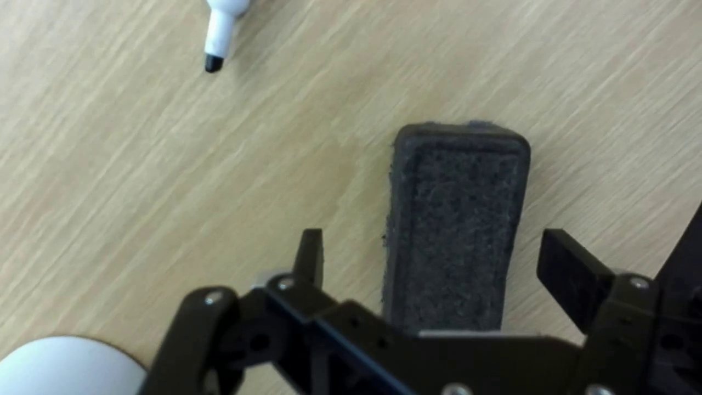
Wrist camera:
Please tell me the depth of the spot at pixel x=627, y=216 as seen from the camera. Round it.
19 centimeters

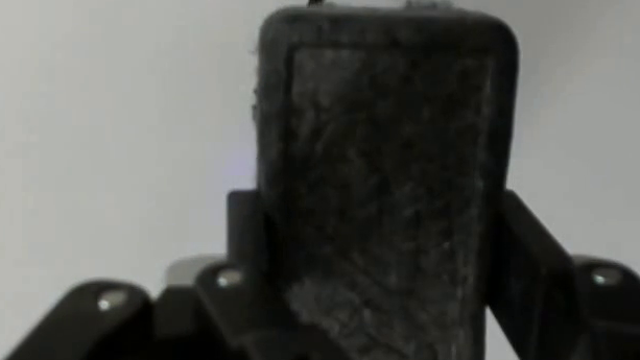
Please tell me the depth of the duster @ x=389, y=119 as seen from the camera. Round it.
15 centimeters

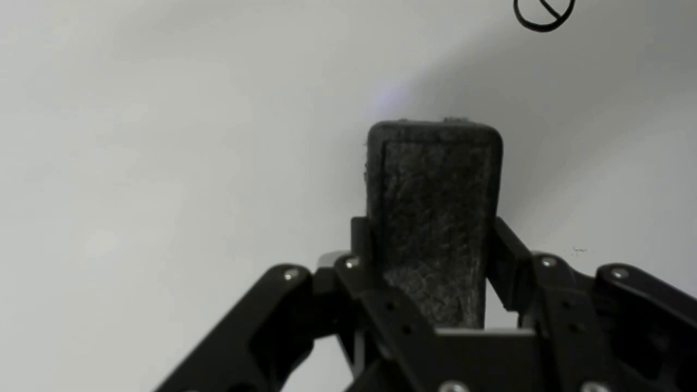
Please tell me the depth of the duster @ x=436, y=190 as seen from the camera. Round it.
14 centimeters

